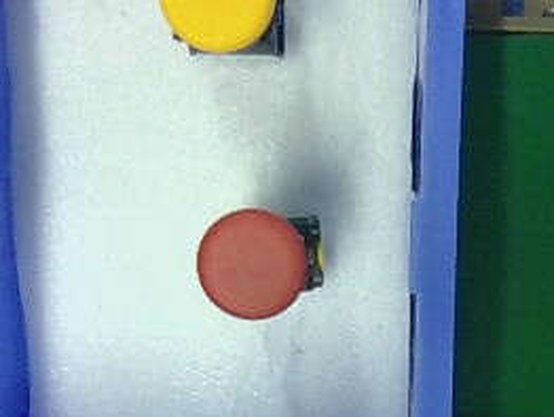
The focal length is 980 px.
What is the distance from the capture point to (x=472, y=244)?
36.2 cm

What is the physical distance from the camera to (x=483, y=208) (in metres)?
0.361

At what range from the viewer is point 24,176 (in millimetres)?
417

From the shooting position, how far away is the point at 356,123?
397 millimetres

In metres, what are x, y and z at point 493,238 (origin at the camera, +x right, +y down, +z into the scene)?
(0.081, 0.011, 0.361)

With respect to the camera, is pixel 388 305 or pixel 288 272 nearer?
pixel 288 272

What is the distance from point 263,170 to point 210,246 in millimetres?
69

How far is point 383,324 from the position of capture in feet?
1.302

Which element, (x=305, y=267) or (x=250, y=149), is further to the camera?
(x=250, y=149)

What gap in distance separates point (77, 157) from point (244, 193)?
0.069 meters

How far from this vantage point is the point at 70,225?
0.414m

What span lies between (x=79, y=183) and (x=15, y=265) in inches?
1.73

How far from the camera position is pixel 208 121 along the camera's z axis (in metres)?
0.406

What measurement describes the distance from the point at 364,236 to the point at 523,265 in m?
0.069

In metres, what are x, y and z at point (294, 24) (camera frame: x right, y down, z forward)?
(0.008, -0.073, 0.401)

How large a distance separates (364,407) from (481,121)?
0.127 m

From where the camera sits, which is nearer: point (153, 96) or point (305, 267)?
point (305, 267)

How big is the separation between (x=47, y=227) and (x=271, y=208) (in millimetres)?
91

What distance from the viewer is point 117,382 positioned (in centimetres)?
41.3

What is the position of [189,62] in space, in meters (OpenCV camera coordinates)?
(-0.034, -0.058, 0.407)

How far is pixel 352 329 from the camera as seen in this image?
39.9 cm
